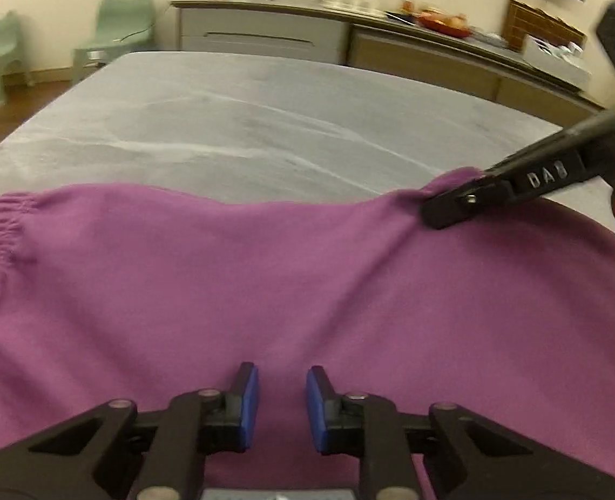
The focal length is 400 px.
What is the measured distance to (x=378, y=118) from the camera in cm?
36.8

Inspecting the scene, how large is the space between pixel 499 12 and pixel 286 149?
1775 millimetres

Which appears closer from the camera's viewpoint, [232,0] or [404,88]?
[404,88]

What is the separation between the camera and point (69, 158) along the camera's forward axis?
0.25m

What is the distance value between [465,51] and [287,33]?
0.66m

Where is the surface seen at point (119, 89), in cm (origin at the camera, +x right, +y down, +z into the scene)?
(-19.4, -17.3, 36.1)

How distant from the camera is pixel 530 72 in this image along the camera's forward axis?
4.107 ft

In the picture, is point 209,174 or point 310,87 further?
point 310,87

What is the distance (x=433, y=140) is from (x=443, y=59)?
1151mm

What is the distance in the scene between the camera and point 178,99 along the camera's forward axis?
34.7 centimetres

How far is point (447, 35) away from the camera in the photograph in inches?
49.55

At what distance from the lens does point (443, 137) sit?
35.9 cm

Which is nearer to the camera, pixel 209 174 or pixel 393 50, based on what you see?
pixel 209 174

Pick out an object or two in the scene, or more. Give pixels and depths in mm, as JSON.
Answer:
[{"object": "grey table", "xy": [277, 125], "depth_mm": 322}, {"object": "sideboard", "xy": [277, 35], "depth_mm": 1300}]

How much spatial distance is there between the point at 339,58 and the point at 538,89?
0.78 metres

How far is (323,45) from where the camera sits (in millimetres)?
1308

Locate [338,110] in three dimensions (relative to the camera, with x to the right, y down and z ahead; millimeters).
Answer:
(31, -135, 368)

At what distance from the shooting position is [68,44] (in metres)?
1.61
